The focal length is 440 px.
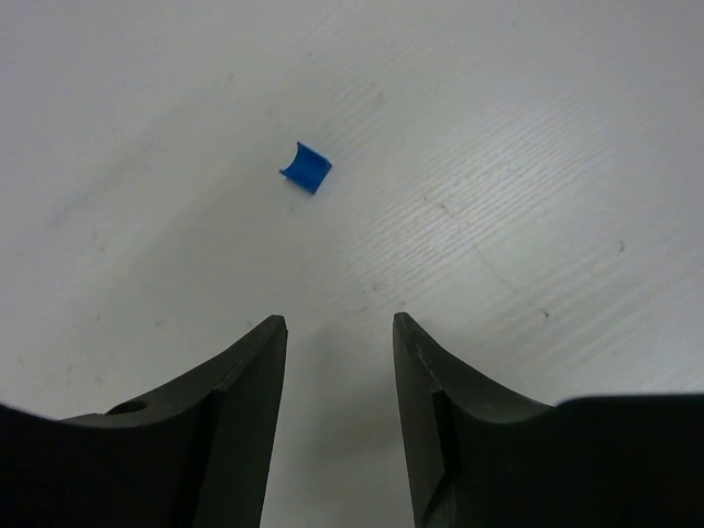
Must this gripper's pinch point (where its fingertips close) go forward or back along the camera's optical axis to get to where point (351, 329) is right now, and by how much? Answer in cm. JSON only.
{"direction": "forward", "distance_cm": 3.5}

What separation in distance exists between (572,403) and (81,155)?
0.845ft

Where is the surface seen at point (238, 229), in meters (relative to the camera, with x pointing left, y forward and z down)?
(0.053, 0.200, -0.017)

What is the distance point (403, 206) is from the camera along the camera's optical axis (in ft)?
0.600

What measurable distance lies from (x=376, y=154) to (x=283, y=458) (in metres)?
0.137

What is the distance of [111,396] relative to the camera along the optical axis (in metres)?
0.210

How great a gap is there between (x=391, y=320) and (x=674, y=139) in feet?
0.418

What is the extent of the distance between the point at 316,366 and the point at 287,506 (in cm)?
6.1

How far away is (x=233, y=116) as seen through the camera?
0.672ft

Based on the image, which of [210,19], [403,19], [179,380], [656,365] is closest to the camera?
[179,380]

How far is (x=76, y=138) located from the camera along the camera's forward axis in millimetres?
226

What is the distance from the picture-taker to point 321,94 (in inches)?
7.68

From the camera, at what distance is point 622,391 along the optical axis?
0.159 meters

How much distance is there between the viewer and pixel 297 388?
0.617 ft

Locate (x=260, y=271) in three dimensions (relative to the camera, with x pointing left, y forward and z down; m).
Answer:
(0.042, 0.196, 0.002)

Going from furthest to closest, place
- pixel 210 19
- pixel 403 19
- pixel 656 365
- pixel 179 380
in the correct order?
pixel 210 19 > pixel 403 19 > pixel 656 365 > pixel 179 380

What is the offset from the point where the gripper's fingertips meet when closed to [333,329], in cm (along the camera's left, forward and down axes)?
(0.4, 3.7, 0.7)

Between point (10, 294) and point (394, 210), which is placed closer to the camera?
point (394, 210)

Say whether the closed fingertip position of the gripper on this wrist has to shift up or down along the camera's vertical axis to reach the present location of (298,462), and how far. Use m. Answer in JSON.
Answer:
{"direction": "down", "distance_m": 0.065}

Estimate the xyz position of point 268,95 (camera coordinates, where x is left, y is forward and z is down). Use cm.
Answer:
(4.0, 20.1, -8.0)

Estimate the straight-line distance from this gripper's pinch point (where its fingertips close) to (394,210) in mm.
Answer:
59

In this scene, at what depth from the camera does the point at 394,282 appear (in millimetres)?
182

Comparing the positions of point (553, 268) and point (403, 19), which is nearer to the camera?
point (553, 268)

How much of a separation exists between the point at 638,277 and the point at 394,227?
3.71 inches

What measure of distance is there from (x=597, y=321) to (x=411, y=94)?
118 mm

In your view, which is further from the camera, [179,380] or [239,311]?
[239,311]

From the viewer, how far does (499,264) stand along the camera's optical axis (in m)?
0.172
